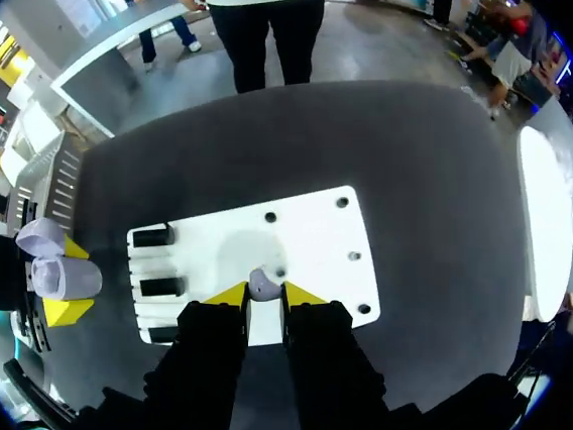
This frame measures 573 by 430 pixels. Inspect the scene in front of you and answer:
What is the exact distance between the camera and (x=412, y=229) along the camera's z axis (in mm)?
221

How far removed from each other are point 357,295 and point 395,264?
0.186 feet

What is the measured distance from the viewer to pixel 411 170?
0.24 meters

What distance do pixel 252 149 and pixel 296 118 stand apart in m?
0.07

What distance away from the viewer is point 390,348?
0.630 ft

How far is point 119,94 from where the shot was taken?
109.2cm

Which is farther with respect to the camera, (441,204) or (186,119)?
(186,119)

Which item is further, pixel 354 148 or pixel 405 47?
pixel 405 47

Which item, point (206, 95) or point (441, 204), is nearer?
point (441, 204)

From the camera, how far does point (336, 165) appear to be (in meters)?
0.24

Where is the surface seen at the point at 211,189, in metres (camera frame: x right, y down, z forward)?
(-0.090, -0.031, 0.244)

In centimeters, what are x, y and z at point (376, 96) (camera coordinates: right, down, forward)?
(13.8, -17.6, 26.5)

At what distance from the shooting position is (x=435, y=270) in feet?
0.68

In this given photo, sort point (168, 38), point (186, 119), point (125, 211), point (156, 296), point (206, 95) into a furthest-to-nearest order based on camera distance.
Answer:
point (168, 38) > point (206, 95) > point (186, 119) > point (125, 211) > point (156, 296)

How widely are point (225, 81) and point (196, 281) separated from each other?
1.34m

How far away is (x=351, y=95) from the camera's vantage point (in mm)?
267

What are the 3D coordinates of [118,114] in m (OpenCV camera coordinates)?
(-1.265, -0.754, 1.107)

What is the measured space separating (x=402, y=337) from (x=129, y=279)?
352 millimetres

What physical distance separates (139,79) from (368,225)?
6.814 ft

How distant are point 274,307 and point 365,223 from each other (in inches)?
5.23

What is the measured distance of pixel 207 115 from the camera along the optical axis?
0.27 metres

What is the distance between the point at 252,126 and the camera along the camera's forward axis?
0.26 m

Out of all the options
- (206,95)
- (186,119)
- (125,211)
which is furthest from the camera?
(206,95)
